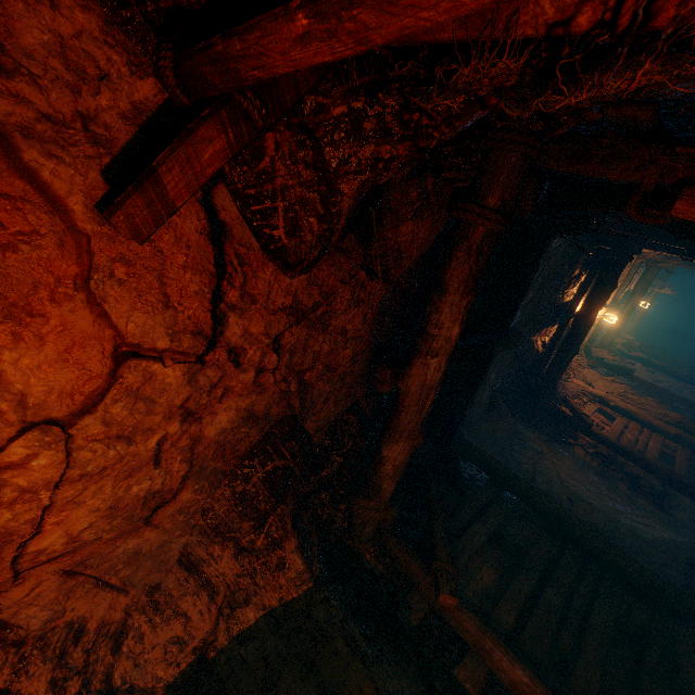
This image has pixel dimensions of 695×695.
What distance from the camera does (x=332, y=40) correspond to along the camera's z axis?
1066 mm

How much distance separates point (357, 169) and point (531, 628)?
4857mm

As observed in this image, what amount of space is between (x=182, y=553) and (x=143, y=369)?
2138 mm

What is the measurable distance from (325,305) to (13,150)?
1.96 m

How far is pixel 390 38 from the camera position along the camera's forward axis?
1.02 m

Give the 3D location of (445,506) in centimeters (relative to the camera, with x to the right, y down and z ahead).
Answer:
(148, 240, 525)

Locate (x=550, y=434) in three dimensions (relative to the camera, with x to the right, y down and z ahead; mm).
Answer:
(4763, 2056, 8172)

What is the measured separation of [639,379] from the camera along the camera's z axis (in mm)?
12109

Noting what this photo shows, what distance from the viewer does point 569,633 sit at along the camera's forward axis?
384 cm

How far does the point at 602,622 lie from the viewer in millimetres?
4035

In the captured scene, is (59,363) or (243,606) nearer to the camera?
(59,363)

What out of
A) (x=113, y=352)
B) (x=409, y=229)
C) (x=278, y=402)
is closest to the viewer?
(x=113, y=352)

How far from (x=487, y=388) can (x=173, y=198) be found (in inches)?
274

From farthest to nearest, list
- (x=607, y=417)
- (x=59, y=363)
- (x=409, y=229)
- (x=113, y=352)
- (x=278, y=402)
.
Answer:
1. (x=607, y=417)
2. (x=278, y=402)
3. (x=409, y=229)
4. (x=113, y=352)
5. (x=59, y=363)

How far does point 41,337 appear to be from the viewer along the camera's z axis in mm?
1631

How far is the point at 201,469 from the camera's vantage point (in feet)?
9.48

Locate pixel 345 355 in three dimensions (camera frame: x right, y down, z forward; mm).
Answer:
(-16, 81, 3436)

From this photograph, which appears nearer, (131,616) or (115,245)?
(115,245)

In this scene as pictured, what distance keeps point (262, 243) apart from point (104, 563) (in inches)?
108

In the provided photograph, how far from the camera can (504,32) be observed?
109 centimetres

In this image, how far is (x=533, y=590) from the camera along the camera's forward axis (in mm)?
4191

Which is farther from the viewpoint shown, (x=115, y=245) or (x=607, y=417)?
(x=607, y=417)

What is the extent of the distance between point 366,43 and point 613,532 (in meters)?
7.06
